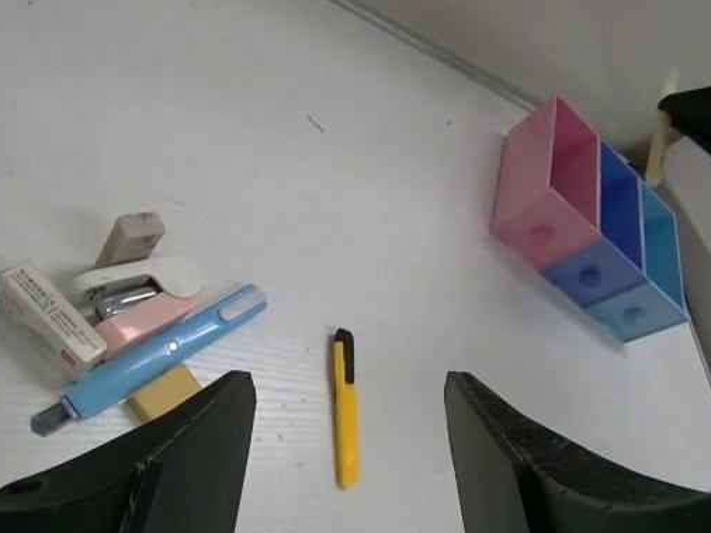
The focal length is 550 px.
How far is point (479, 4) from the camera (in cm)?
59.9
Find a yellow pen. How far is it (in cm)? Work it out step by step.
Pixel: (344, 370)
Opposite edges: (343, 329), (348, 485)
Size in the image = √((348 - 343)² + (485 - 329)²) = 156 px
True size ≈ 10.0 cm
Distance = focal length · true size / size in the image = 550 · 10.0 / 156 = 35.3 cm
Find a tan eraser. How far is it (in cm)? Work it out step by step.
Pixel: (135, 235)
Opposite edges: (105, 242), (165, 231)
Size in the image = √((165 - 105)² + (242 - 231)²) = 61 px
True size ≈ 3.1 cm
Distance = focal length · true size / size in the image = 550 · 3.1 / 61 = 28.0 cm
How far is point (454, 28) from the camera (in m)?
0.625
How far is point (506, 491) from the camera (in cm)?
8.4
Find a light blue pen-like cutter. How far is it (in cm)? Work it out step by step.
Pixel: (138, 366)
Opposite edges: (34, 429), (263, 292)
Size in the image = √((263 - 34)² + (429 - 292)²) = 267 px
True size ≈ 14.1 cm
Distance = focal length · true size / size in the image = 550 · 14.1 / 267 = 29.0 cm
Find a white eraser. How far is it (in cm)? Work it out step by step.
Pixel: (38, 310)
Opposite edges: (2, 272), (92, 367)
Size in the image = √((92 - 2)² + (367 - 272)²) = 131 px
True size ≈ 5.6 cm
Distance = focal length · true size / size in the image = 550 · 5.6 / 131 = 23.5 cm
